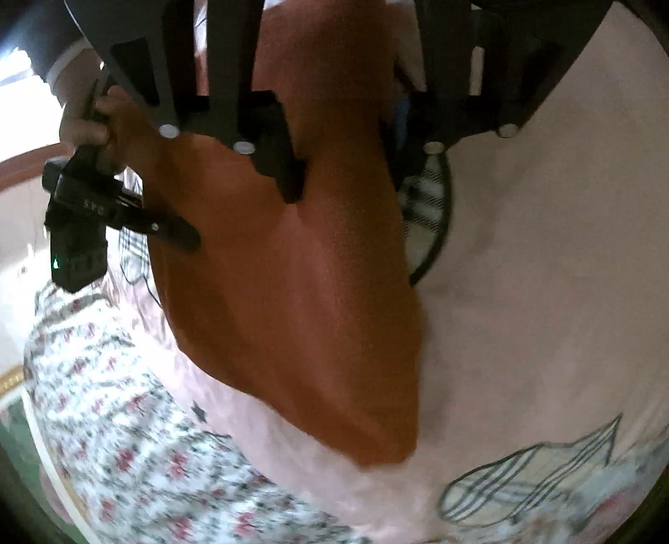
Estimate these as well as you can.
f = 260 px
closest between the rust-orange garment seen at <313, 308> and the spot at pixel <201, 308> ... rust-orange garment seen at <313, 308>
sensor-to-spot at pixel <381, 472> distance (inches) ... 7
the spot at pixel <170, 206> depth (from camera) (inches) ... 6
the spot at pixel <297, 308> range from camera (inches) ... 6
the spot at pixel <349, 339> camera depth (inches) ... 5
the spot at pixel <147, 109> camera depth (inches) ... 2
